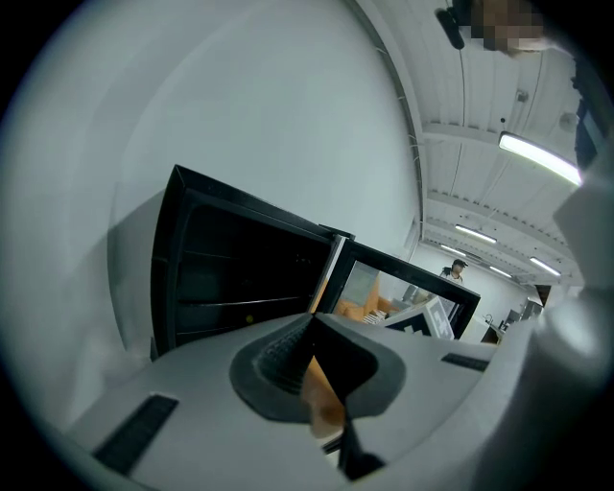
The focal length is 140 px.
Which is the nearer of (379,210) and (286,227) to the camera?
(286,227)

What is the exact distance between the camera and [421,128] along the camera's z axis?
1239 mm

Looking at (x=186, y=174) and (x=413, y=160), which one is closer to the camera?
(x=186, y=174)

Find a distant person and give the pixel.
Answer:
[457, 270]

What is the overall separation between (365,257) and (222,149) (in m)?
0.542

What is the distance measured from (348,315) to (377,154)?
4.359 feet

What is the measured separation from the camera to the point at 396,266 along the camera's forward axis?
310 millimetres

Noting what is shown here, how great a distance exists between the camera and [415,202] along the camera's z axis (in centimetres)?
281.3

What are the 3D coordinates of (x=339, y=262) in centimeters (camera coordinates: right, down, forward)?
(7.1, 4.6, 35.6)

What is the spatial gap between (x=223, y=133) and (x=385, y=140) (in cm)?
132.3

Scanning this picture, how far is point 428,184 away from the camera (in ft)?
8.073

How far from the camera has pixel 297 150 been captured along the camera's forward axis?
57.4 cm

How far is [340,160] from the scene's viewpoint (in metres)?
0.775

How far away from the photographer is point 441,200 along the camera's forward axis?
2460 mm

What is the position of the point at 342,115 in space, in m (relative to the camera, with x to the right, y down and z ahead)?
(0.177, -0.727, 0.653)

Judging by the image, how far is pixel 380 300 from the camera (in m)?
1.762

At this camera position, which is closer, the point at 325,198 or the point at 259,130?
the point at 259,130

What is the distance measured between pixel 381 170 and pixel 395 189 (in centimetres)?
57.1
